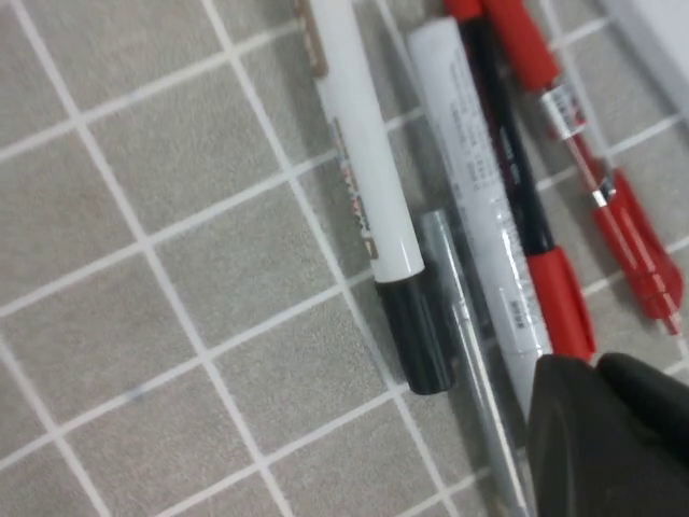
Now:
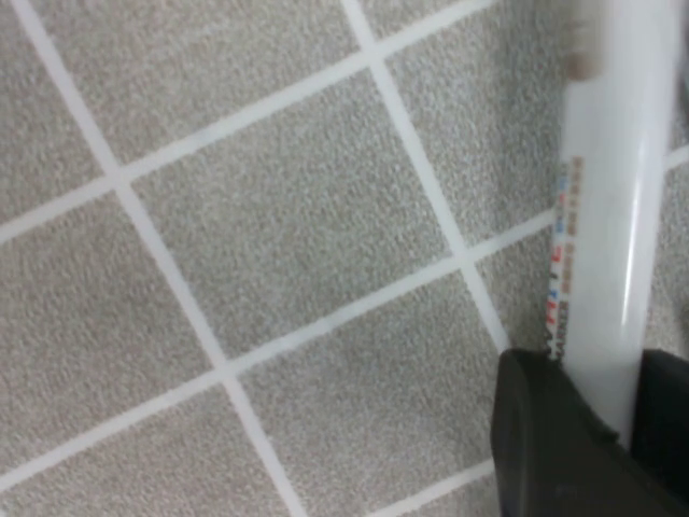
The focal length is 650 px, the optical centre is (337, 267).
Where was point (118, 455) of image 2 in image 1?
[77, 296]
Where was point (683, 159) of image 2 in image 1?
[410, 118]
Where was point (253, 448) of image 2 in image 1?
[164, 291]
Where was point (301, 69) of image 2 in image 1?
[189, 60]
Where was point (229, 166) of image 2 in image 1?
[147, 116]
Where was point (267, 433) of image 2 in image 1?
[172, 282]
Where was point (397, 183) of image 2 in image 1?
[249, 128]
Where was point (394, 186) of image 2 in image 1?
[247, 130]
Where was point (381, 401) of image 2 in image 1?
[243, 261]
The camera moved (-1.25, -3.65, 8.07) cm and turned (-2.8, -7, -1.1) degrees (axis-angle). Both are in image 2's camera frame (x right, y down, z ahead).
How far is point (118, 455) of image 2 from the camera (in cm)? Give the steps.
Same point in image 1: (77, 296)
Lens distortion: small
Without the rotation = (77, 296) rotated by (2.8, 7, 1.1) degrees = (165, 260)
Parallax in y = 260 − 455 = -195 px
Pixels from centre = 260 − 267 = -7 px
Depth = (focal length × move down − pixels from centre × move ahead) / parallax = (650 × (-3.65) − (-7) × 8.07) / (-195) = (-2372.5 − (-56.49)) / (-195) = -2316.01 / (-195) = 11.9 cm
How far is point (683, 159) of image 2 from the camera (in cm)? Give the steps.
Same point in image 1: (410, 118)
Lens distortion: small
Without the rotation = (410, 118) rotated by (2.8, 7, 1.1) degrees = (497, 83)
Parallax in x = 497 − 683 = -186 px
Pixels from centre = 497 − 337 = 160 px
Depth = (focal length × move right − pixels from centre × move ahead) / parallax = (650 × (-1.25) − 160 × 8.07) / (-186) = (-812.5 − 1291.2) / (-186) = -2103.7 / (-186) = 11.3 cm
